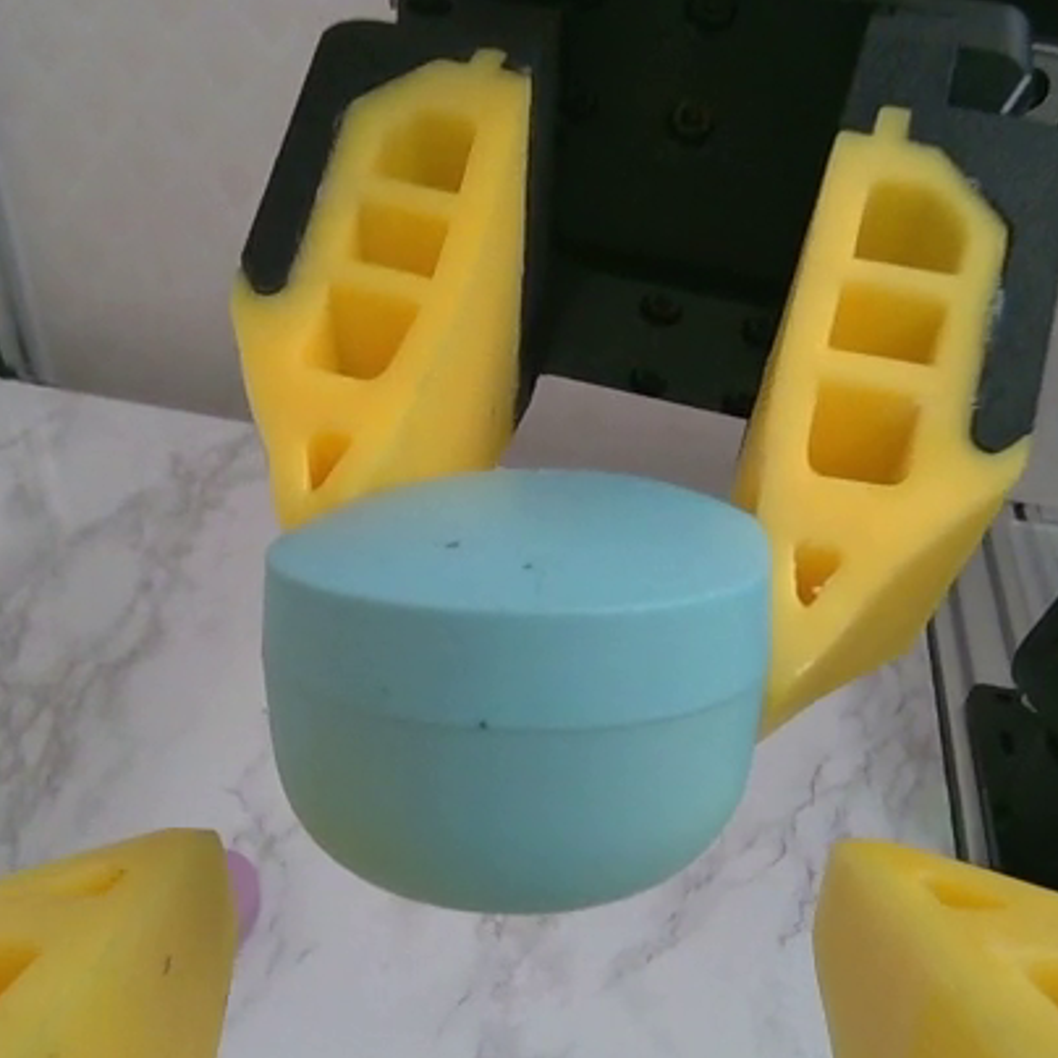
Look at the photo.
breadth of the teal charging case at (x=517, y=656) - 35 millimetres
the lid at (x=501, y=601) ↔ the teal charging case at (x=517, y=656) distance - 3 millimetres
